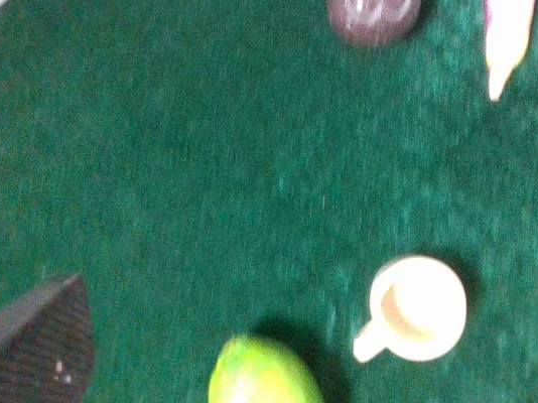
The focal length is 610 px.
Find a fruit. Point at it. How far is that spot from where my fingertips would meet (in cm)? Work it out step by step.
Where the fingertips would meet: at (331, 314), depth ≈ 12.4 cm
Fruit: at (258, 370), depth ≈ 34.9 cm
Ahead = object depth − fingertip depth = 34.9 − 12.4 = 22.5 cm
Right of the fingertips ≈ -3.5 cm
Down from the fingertips ≈ 8.6 cm
Total distance = √(ahead² + right² + down²) = √(22.5² + (-3.5)² + 8.6²) = 24.3 cm
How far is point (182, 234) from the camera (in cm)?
40.6
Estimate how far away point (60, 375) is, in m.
0.112
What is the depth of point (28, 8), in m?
0.417
